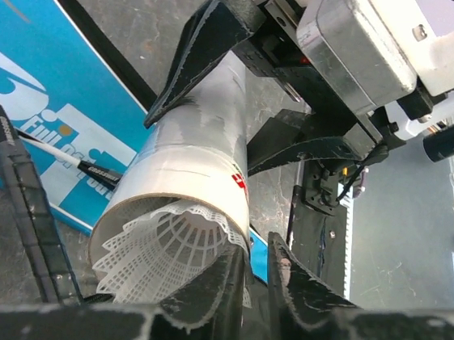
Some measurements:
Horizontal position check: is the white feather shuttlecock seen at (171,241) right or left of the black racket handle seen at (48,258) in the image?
Right

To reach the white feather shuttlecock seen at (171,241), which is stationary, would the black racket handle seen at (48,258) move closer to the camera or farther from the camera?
Closer

